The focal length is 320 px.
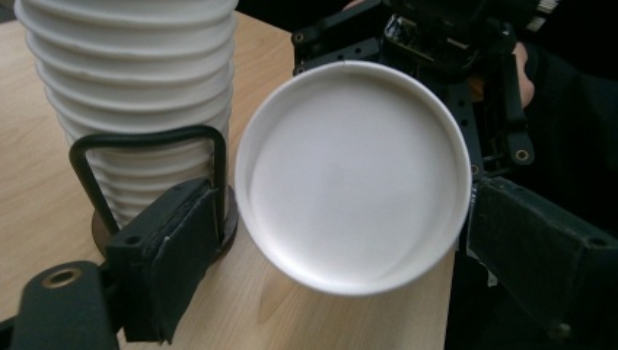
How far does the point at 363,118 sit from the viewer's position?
0.398 feet

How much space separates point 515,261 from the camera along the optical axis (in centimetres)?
7.8

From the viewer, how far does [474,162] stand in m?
0.148

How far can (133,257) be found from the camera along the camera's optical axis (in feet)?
0.204

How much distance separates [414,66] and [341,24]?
0.047 m

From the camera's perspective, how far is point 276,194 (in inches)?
4.95

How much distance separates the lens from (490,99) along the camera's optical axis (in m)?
0.159

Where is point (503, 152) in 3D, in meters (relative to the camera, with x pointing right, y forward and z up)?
(0.091, 0.148, 0.011)

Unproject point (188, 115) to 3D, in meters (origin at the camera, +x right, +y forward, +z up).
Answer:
(-0.058, 0.152, 0.029)

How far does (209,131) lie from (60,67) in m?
0.063

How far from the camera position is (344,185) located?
122 millimetres

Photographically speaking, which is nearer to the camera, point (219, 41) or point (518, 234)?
point (518, 234)

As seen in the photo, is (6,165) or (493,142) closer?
(493,142)

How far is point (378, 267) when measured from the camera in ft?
0.388

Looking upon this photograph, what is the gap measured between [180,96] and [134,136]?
1.06 inches

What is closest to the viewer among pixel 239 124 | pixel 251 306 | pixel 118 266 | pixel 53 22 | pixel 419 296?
pixel 118 266

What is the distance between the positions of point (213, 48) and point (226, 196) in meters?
0.128

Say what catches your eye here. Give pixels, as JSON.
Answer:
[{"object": "black wire holder", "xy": [146, 137]}]
